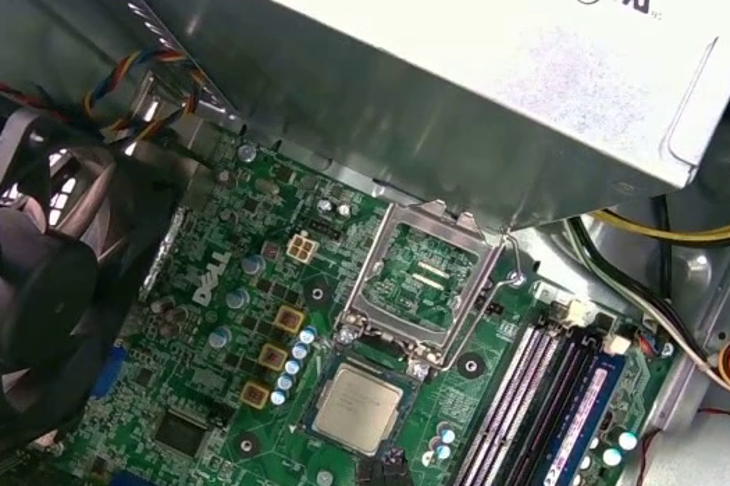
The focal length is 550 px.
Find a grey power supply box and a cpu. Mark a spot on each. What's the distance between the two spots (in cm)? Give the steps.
Grey power supply box: pixel (462, 49), depth ≈ 10.5 cm
Cpu: pixel (358, 406), depth ≈ 24.0 cm
Difference across the image ≈ 10.5 cm
Depth difference = 24.0 - 10.5 = 13.5 cm
Straight-line distance = sqrt(difference across the image^2 + depth difference^2) = sqrt(10.5^2 + 13.5^2) = 17.1 cm
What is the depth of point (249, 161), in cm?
24.8
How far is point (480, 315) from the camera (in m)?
0.229
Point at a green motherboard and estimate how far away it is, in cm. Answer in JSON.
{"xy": [220, 343], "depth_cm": 23.9}
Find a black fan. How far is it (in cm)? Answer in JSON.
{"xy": [4, 299], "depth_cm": 13.5}
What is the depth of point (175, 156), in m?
0.217
